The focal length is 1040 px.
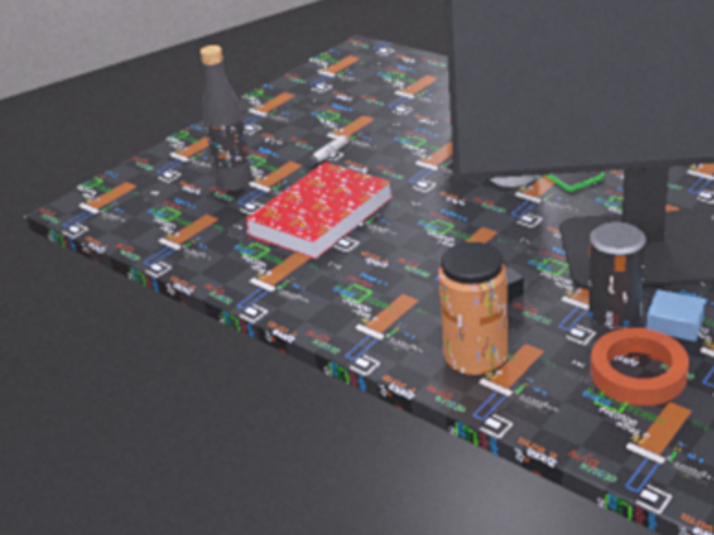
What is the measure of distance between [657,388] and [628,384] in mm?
33

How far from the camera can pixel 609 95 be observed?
1.293 metres

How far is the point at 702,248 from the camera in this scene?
1.409m

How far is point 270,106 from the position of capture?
1920 mm

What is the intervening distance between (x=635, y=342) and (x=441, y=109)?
722 millimetres

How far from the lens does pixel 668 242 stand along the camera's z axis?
4.683 feet

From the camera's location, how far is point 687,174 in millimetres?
1588

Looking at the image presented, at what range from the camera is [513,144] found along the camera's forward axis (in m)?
1.337

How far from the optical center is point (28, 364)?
2.726 meters

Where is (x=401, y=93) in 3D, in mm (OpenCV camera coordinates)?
(82, -324, 1915)

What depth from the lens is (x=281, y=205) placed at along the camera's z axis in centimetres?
156.9

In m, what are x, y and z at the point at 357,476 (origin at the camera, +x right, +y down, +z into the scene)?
(0.001, 0.454, 2.293)

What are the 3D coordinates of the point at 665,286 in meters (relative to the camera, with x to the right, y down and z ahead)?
(0.407, 0.026, 1.363)

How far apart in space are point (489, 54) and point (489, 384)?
0.403 meters

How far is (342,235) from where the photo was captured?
153.5 cm

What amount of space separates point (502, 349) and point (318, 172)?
522 mm
